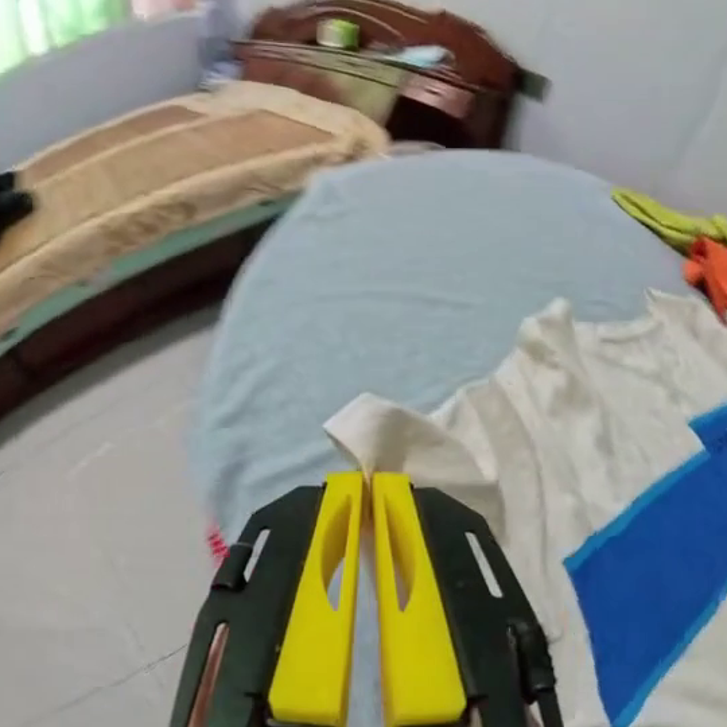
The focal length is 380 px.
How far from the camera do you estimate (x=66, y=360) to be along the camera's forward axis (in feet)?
4.340

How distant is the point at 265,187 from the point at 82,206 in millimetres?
626

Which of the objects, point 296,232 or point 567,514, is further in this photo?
point 296,232

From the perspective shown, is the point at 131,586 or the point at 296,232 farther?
the point at 131,586

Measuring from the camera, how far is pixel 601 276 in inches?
21.61

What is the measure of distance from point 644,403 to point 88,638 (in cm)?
140.7

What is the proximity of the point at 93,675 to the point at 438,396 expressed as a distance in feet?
3.977

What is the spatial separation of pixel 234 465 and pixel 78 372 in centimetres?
140.0

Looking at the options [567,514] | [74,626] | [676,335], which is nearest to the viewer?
[567,514]

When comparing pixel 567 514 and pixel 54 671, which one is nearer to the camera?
pixel 567 514

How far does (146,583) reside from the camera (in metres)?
0.856

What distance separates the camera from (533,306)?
46.5 centimetres

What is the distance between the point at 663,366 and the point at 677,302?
0.735 feet

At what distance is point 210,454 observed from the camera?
0.322m

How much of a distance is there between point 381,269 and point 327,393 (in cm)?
20.8

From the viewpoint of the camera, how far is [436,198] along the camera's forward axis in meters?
0.635

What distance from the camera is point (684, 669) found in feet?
0.602

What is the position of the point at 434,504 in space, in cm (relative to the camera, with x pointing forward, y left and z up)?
(10.1, -2.0, -3.9)

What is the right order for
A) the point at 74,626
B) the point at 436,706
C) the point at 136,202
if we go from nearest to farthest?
the point at 436,706
the point at 74,626
the point at 136,202

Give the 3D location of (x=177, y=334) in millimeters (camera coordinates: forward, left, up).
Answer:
(1397, 709, 144)

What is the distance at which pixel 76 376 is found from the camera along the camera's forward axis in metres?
1.274

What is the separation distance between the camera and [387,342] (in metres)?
0.405

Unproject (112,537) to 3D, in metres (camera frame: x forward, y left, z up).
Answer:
(0.925, 0.780, -0.474)
